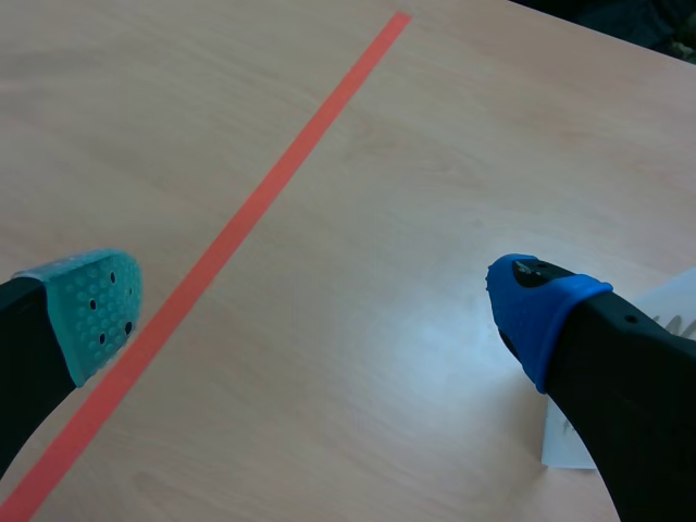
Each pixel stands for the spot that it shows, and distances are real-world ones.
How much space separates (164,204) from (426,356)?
252 millimetres

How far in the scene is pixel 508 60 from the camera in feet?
1.59

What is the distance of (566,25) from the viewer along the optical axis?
1.727 ft

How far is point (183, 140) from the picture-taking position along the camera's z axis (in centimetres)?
39.7

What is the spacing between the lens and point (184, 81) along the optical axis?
17.01 inches

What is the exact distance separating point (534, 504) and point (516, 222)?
22.4 cm

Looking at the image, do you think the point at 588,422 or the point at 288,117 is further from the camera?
the point at 288,117

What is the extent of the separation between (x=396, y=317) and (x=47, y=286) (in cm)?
27.3

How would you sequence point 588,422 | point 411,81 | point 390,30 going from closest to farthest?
point 588,422, point 411,81, point 390,30

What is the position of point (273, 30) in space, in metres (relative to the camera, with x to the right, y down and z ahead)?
(-0.092, -0.258, 0.477)

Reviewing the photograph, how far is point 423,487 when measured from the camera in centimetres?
28.1

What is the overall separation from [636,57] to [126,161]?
0.58 meters

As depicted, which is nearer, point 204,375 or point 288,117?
point 204,375

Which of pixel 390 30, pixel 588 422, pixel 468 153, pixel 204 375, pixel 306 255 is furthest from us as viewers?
pixel 390 30

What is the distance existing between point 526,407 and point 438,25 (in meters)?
0.44

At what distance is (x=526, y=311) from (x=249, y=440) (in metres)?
0.25

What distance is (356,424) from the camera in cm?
29.6

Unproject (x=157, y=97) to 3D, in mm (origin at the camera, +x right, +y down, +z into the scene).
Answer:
(-196, -160, 419)

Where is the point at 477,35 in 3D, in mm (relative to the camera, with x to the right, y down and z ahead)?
(147, -266, 502)

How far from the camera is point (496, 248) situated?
0.37 metres

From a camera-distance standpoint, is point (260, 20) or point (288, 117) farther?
point (260, 20)

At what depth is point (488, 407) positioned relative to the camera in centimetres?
30.8

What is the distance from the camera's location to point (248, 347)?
0.31 m
